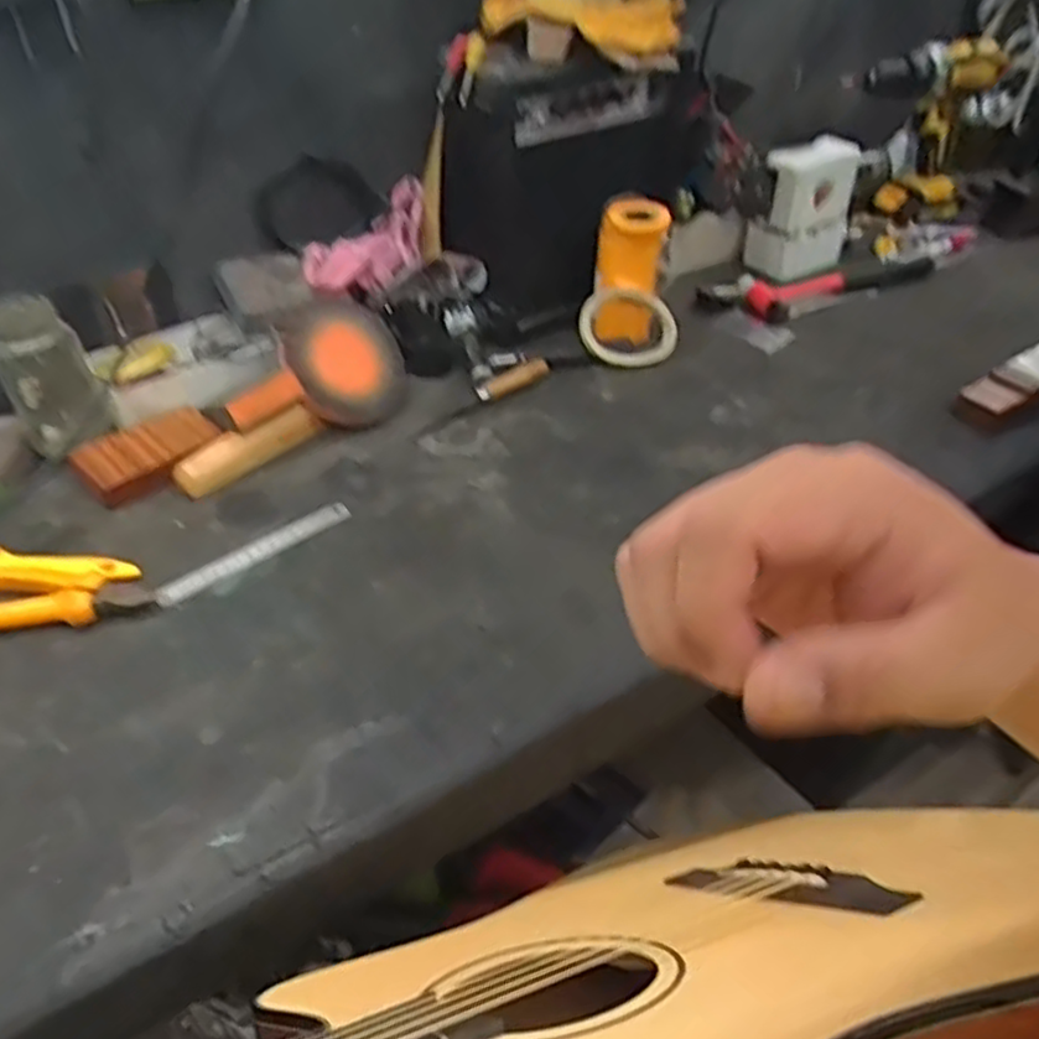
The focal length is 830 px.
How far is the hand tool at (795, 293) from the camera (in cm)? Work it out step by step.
Edges: (695, 301), (931, 272)
Physical span parallel to the image plane ≈ 27.8 cm
Span in pixels = √((931 - 695)² + (301 - 272)²) = 238 px
Distance from the camera = focal length · physical span / span in pixels = 830 · 27.8 / 238 = 96.9 cm
